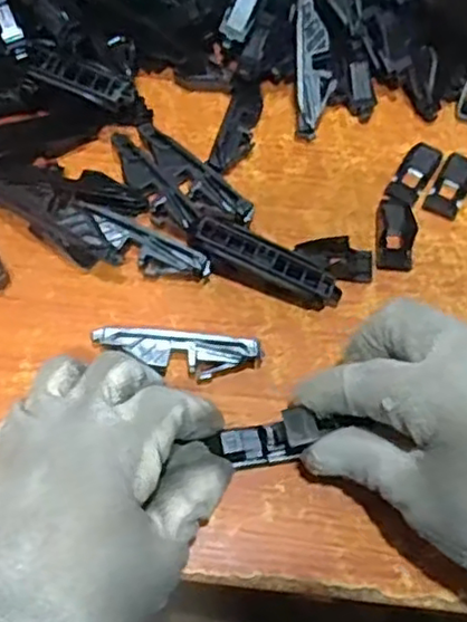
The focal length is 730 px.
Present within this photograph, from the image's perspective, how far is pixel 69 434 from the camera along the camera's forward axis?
0.275 metres

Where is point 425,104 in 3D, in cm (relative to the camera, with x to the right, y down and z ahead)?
(11.0, -11.8, 43.8)

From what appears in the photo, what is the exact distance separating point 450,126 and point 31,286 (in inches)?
10.16

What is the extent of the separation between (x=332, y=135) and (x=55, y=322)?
19.4cm

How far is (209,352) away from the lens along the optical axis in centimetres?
35.0

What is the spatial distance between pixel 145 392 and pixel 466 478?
127 millimetres

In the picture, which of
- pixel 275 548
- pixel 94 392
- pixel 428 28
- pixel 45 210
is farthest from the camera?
pixel 428 28

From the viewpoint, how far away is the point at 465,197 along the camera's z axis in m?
0.418

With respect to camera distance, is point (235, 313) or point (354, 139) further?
point (354, 139)

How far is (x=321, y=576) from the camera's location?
12.59 inches

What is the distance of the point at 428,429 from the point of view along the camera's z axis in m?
0.279

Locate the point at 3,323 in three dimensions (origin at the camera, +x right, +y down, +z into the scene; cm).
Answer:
(-11.7, 0.6, 36.1)

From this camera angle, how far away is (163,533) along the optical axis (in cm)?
28.4

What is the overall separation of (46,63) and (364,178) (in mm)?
185

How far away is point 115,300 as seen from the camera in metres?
0.374

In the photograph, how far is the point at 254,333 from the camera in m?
0.372

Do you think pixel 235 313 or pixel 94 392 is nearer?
pixel 94 392

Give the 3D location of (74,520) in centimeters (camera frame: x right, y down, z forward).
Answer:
(-5.8, 7.6, 25.6)

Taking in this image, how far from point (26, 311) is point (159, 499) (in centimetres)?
12.9

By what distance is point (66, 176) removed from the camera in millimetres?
392

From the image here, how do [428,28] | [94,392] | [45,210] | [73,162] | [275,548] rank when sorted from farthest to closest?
[428,28]
[73,162]
[45,210]
[275,548]
[94,392]

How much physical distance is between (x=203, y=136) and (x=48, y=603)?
0.274 m

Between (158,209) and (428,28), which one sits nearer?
(158,209)
